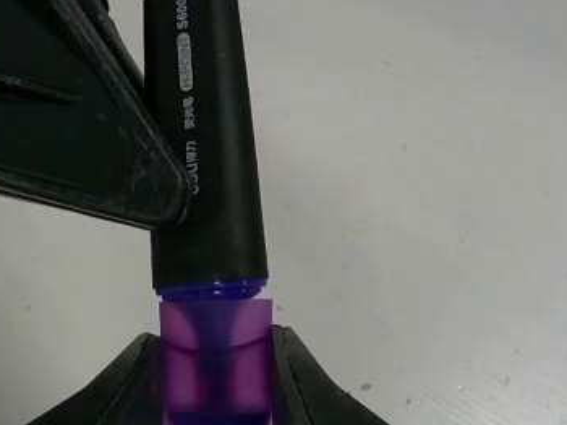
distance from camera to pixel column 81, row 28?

roughly 144 mm

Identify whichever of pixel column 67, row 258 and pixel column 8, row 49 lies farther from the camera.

pixel column 67, row 258

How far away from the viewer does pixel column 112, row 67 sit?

roughly 144 mm

